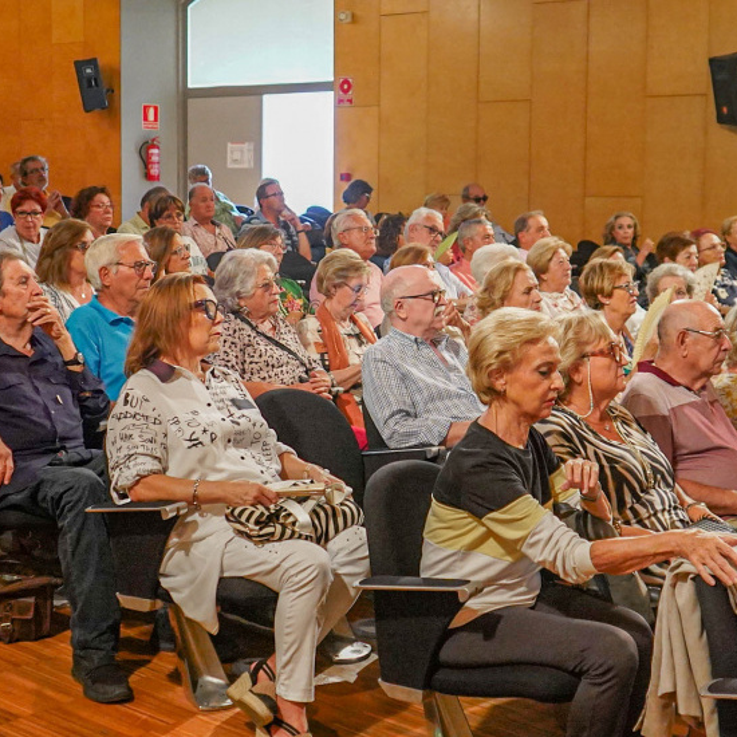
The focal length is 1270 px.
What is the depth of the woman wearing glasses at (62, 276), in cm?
442.2
